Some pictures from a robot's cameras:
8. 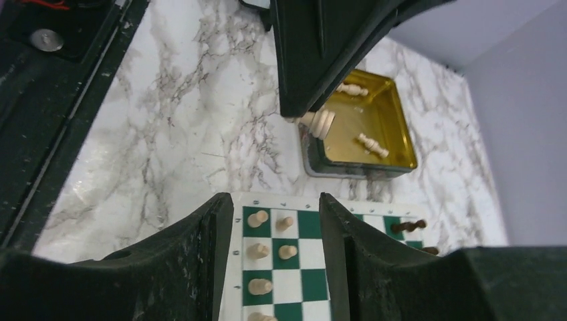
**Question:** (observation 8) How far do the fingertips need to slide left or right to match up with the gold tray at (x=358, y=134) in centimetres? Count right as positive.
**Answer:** +12.7

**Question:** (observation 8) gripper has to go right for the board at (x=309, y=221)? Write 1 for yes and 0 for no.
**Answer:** 1

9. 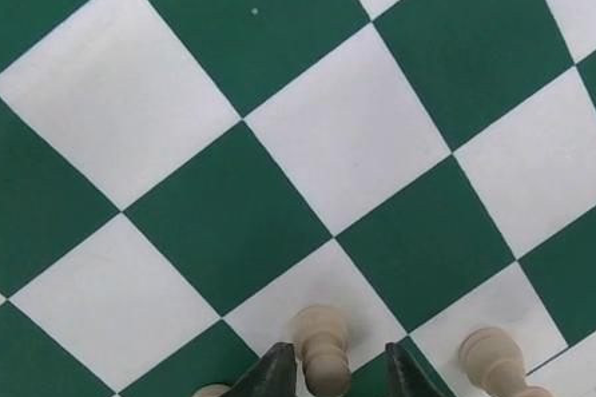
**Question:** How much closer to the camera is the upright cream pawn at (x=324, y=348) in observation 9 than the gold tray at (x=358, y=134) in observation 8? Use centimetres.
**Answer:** 33.6

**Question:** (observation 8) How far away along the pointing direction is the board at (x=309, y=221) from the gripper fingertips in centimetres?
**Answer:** 10.8

